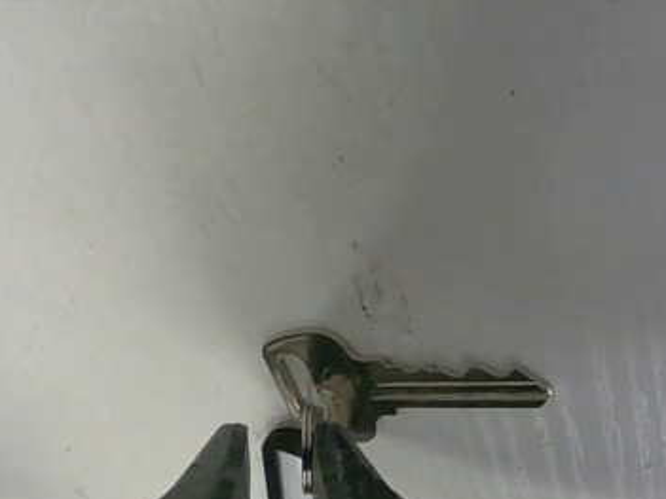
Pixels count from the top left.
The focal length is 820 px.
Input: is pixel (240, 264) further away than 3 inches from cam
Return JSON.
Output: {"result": true}
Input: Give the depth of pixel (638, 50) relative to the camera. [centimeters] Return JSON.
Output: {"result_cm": 9.4}
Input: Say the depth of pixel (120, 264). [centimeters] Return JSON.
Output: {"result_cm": 16.1}
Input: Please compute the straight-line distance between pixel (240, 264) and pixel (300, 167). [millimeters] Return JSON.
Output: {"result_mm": 26}
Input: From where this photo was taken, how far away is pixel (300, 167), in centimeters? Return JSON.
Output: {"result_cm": 12.6}
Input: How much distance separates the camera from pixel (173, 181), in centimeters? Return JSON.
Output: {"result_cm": 14.1}
